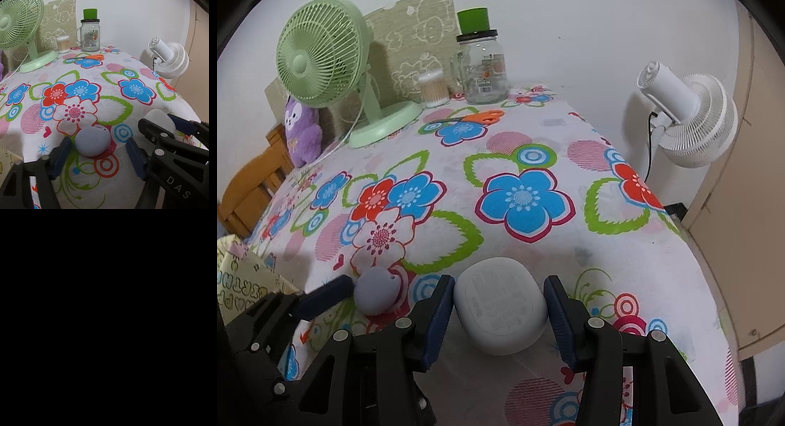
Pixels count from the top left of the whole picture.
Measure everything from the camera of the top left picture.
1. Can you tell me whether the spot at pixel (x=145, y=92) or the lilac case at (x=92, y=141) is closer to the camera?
The lilac case at (x=92, y=141).
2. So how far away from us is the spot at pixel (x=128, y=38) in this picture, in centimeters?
50.3 centimeters.
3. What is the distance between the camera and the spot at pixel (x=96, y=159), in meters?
0.104 meters.
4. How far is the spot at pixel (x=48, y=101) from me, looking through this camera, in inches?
6.5 inches.
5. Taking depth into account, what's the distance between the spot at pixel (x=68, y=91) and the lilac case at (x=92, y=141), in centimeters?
11.6 centimeters.
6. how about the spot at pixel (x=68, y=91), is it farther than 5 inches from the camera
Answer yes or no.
Yes.
